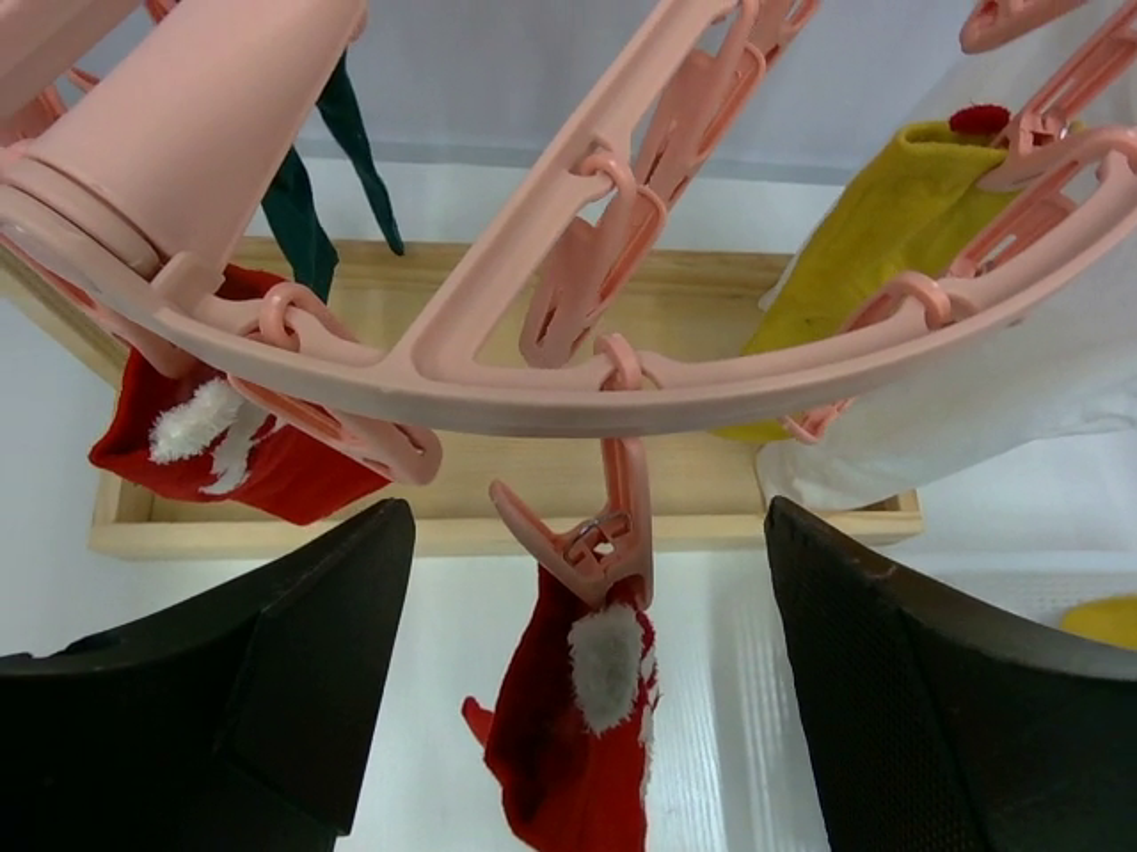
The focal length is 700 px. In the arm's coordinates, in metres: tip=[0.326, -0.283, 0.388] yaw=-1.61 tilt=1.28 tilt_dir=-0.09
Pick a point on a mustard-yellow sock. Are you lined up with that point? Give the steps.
Mustard-yellow sock: at (871, 249)
Going straight down, the gripper lands at: (582, 516)
Error right in the picture ~ 0.122 m
Error up in the picture ~ 0.129 m
Picture right, in the arm's axes = (cos(yaw), sin(yaw)) = (cos(-1.61), sin(-1.61)) = (-0.039, -0.999)
Picture up, in the arm's axes = (-sin(yaw), cos(yaw)) = (0.999, -0.039)
Move = error right * picture right + error up * picture up = 0.122 * (-0.039, -0.999) + 0.129 * (0.999, -0.039) = (0.124, -0.127) m
Goal = tip + move = (0.326, -0.283) + (0.124, -0.127) = (0.450, -0.410) m
Length of the move = sqrt(0.124**2 + (-0.127)**2) = 0.177 m
Lined up (within 0.02 m)? 0.177 >= 0.02, so no
